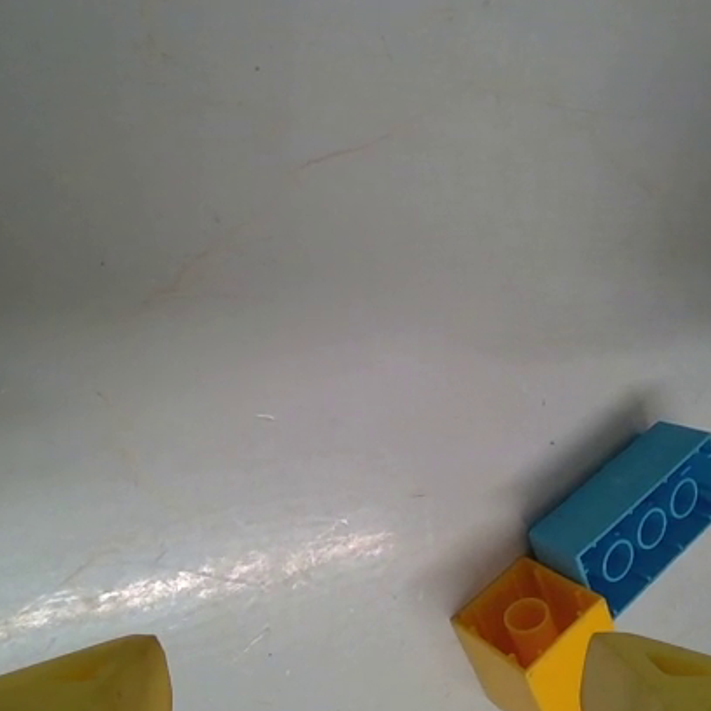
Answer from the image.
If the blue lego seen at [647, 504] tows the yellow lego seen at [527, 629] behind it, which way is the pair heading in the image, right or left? Right
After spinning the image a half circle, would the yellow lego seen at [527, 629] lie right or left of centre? Left
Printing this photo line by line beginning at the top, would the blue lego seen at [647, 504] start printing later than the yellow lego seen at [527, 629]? No
